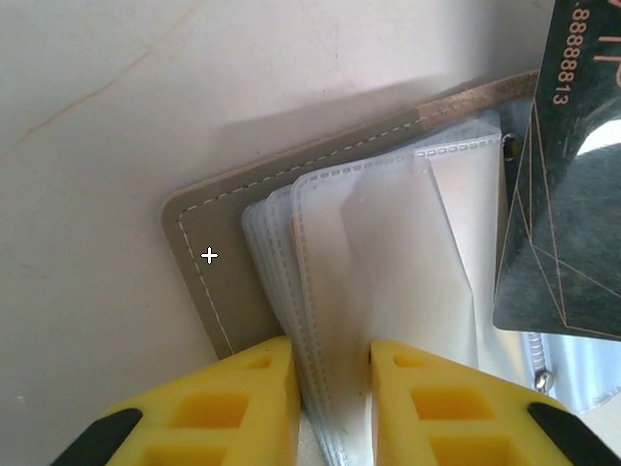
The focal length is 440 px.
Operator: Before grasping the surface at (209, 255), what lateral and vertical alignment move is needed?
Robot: Left: 1.0 inches and up: 1.0 inches
